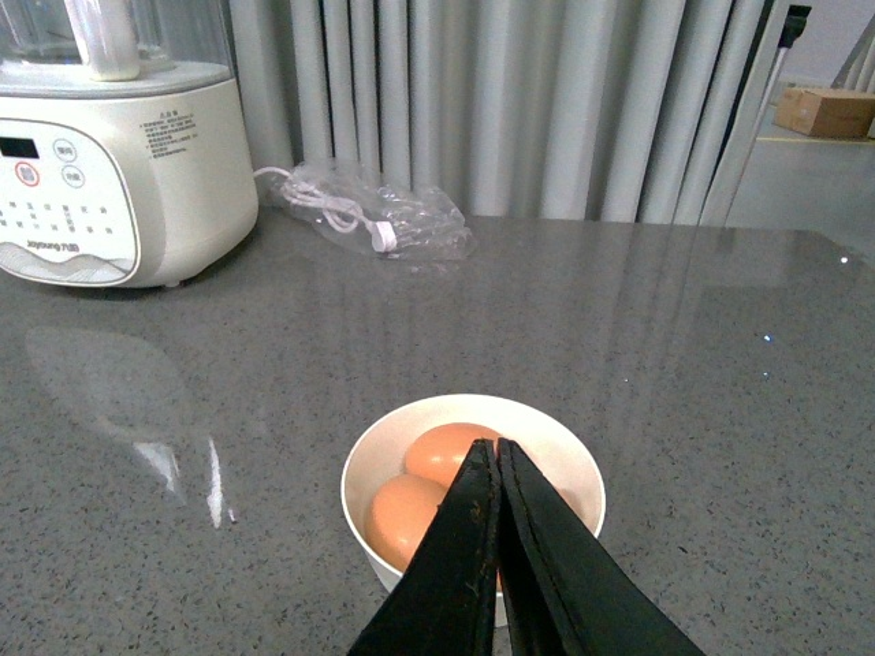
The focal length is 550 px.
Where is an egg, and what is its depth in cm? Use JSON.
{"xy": [405, 504], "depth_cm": 23.6}
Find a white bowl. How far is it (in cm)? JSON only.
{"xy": [548, 443], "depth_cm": 28.0}
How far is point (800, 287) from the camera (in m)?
0.54
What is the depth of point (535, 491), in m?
0.08
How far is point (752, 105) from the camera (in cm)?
61.8
